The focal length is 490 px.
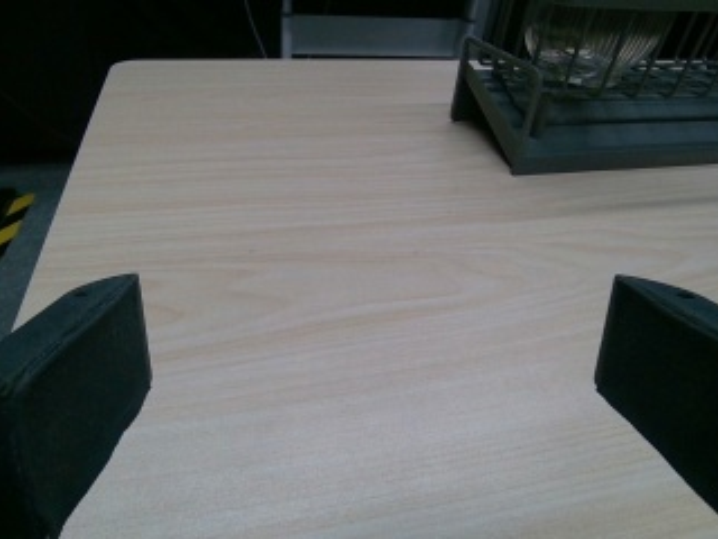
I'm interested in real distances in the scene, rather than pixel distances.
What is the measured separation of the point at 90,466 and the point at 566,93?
0.321 m

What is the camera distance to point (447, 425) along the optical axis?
0.158 meters

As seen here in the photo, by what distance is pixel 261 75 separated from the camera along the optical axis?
1.430 feet

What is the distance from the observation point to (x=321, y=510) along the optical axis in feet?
0.433

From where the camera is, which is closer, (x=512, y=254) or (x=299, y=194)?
(x=512, y=254)

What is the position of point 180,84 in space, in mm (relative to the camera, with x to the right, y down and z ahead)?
(-150, -155, 399)

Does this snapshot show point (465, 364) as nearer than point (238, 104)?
Yes

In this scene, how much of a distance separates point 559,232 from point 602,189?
0.070 m

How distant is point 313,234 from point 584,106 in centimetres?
22.5

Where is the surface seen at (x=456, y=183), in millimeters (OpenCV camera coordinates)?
(57, -51, 293)

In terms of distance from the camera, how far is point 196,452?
5.57 inches

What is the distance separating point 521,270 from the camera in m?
0.229

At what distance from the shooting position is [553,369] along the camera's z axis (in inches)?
7.15

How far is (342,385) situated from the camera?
16.6 centimetres

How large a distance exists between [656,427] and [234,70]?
441mm

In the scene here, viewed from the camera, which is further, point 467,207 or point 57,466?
point 467,207

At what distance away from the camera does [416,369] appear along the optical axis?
17.5 cm

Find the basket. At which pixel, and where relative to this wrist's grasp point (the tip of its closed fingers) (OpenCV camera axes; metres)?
[627, 115], offset (0.180, -0.112, 0.227)
